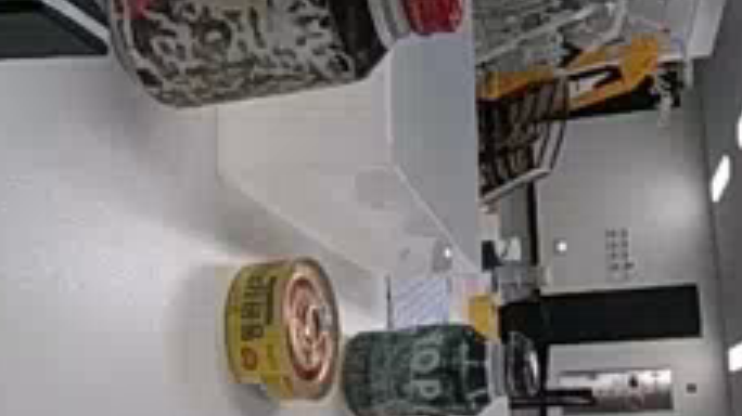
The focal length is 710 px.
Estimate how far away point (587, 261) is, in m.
11.476
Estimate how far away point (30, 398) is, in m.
0.308
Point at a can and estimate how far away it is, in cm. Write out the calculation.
Position in the image: (281, 303)
Endpoints: (283, 261), (283, 398)
Size in pixels = 398 − 261 = 137 px
True size ≈ 9.5 cm
Distance = focal length × true size / size in pixels = 710 × 9.5 / 137 = 49.2 cm
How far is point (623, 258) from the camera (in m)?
11.351
